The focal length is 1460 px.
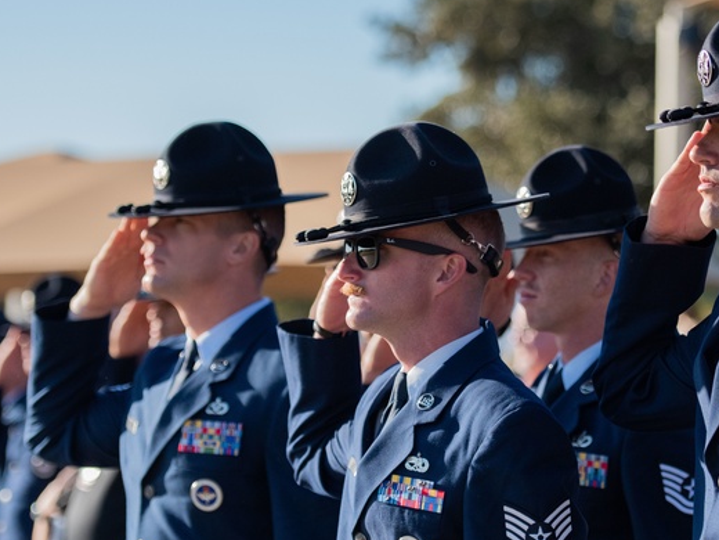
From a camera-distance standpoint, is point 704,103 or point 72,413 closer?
point 704,103

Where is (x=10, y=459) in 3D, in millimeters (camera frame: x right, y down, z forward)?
(-1565, 848, 6721)

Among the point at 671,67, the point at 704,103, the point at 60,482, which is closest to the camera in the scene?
the point at 704,103

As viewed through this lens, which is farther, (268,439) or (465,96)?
(465,96)

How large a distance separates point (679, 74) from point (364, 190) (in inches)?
277

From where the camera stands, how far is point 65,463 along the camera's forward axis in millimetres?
4665

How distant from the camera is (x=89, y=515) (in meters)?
5.08

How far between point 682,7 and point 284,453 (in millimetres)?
7113

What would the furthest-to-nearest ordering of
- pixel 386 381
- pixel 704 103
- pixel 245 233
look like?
pixel 245 233 → pixel 386 381 → pixel 704 103

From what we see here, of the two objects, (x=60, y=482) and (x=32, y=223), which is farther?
(x=32, y=223)

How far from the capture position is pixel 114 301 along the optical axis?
4.54 meters

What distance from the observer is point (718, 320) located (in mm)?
2966

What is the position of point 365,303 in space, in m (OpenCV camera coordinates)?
(0.01, 0.08, 3.32)

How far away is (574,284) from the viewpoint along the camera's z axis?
4.10 metres

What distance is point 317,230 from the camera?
343cm

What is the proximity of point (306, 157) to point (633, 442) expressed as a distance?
521 cm

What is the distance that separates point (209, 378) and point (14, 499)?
289cm

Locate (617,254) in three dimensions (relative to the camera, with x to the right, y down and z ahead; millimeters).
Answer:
(743, -46, 4166)

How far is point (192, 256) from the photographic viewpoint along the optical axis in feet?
13.7

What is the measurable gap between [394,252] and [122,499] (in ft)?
6.81

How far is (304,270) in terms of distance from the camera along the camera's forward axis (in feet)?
27.0

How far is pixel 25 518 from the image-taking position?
654 cm

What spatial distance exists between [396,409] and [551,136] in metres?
17.9
